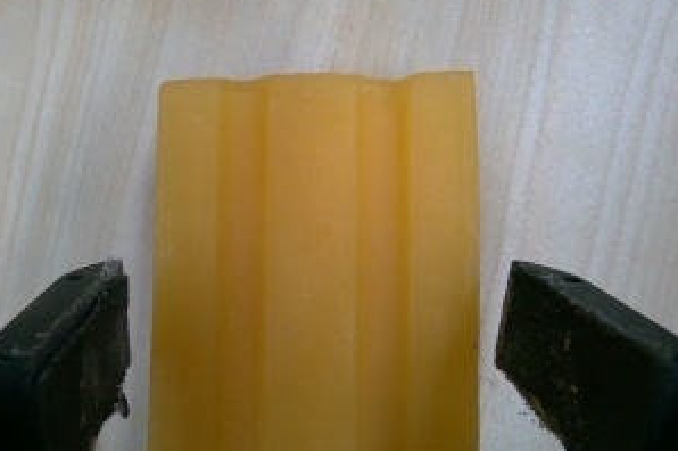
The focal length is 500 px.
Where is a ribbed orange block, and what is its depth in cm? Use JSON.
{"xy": [315, 370], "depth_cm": 10.3}
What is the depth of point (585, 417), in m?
0.07
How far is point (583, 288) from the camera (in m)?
0.08
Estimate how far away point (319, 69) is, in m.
0.14
